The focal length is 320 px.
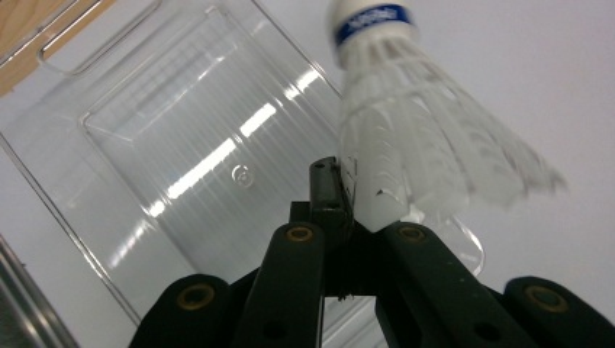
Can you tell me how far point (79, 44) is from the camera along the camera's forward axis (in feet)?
0.83

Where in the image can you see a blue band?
(372,18)

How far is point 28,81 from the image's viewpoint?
9.85 inches

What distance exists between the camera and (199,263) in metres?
0.23

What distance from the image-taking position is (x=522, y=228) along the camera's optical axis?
8.79 inches

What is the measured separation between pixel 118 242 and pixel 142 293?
43mm

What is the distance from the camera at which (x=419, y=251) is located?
7.0 cm

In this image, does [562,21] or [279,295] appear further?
[562,21]

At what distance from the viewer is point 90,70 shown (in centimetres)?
25.0

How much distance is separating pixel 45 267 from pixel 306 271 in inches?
10.63

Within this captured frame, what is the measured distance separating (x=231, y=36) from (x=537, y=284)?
24.8 cm

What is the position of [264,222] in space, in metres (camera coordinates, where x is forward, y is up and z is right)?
(0.232, -0.035, -0.032)

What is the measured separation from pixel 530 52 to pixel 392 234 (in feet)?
0.78

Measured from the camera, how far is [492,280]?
0.22m

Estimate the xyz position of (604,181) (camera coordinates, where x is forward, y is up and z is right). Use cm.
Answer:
(22.3, -0.5, 21.2)

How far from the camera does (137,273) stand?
0.769 ft

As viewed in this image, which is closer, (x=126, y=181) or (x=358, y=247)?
(x=358, y=247)

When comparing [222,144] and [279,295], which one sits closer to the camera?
[279,295]
